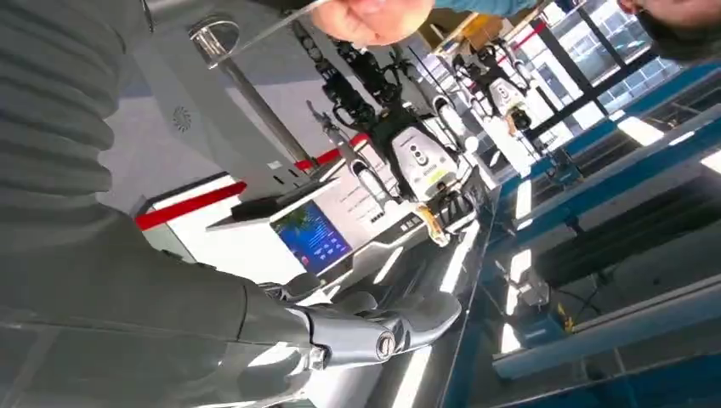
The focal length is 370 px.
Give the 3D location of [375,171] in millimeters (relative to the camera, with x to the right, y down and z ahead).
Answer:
(81, -206, 2139)

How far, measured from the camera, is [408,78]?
2.146 m

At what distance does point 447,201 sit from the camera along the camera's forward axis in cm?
212.2

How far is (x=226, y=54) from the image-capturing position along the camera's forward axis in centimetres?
201.1

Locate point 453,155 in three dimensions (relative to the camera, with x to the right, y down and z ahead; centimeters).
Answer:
(52.3, -29.3, 208.8)

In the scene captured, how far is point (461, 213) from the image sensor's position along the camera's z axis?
81.85 inches

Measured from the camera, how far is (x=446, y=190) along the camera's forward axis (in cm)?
213.4

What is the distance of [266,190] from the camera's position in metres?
1.358

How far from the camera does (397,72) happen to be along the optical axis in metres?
2.167

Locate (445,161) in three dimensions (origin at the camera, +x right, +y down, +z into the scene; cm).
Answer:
(46.7, -24.8, 203.5)

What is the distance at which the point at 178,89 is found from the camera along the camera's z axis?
1353mm

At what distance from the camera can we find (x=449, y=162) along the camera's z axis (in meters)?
2.041
